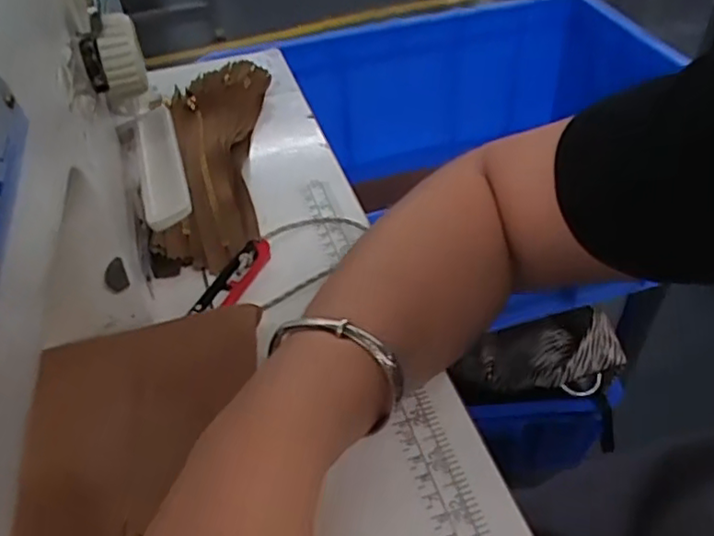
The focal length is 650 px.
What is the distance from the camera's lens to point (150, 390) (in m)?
0.302

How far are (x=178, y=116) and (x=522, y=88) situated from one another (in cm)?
66.3

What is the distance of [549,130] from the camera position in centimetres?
33.7

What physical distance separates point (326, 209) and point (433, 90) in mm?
554

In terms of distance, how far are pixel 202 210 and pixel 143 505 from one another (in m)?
0.193

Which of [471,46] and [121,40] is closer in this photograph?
[121,40]

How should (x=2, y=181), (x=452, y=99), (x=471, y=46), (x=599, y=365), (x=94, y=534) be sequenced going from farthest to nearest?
1. (x=452, y=99)
2. (x=471, y=46)
3. (x=599, y=365)
4. (x=94, y=534)
5. (x=2, y=181)

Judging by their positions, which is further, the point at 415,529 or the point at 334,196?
the point at 334,196

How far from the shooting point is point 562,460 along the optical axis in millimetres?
844

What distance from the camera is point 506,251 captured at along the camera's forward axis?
316mm

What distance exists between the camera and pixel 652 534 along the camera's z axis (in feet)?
1.456

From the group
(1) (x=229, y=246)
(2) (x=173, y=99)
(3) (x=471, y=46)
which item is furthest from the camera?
(3) (x=471, y=46)

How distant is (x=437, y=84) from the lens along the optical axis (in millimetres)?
922

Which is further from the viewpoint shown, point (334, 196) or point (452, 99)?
point (452, 99)

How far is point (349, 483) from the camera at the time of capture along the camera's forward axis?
302mm

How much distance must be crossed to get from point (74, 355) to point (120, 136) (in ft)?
0.496

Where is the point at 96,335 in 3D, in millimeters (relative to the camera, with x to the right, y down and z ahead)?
(-125, 33, 313)

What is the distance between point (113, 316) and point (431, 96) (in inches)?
27.97

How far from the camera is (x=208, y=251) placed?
0.405 metres

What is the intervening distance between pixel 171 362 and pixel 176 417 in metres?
0.026

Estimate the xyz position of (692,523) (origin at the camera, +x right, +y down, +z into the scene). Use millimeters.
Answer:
(229, 175, 445)

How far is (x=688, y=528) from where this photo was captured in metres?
0.443

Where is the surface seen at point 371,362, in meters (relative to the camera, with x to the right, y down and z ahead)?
(0.005, 0.036, 0.248)
